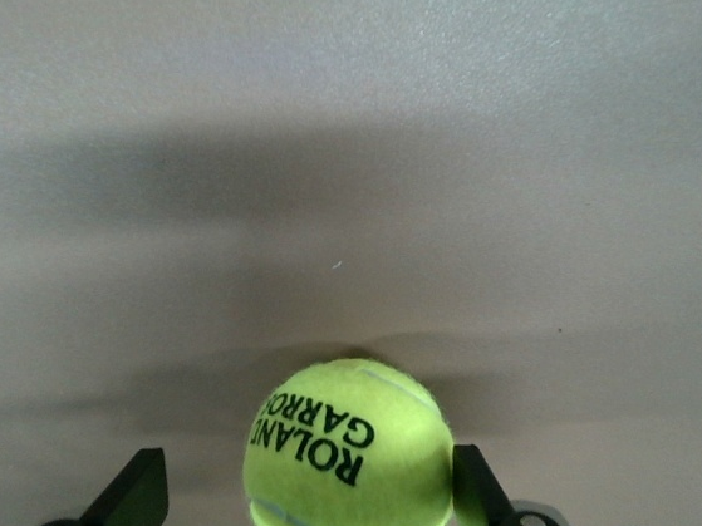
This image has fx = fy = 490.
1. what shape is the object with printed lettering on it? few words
round, a sphere
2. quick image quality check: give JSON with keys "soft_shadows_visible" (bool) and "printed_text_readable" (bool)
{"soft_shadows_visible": true, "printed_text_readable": true}
3. I want to know how far point (x=234, y=359) is from the camera. Answer in cm.
approx. 18.2 cm
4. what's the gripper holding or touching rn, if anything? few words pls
a tennis ball, touching the right finger
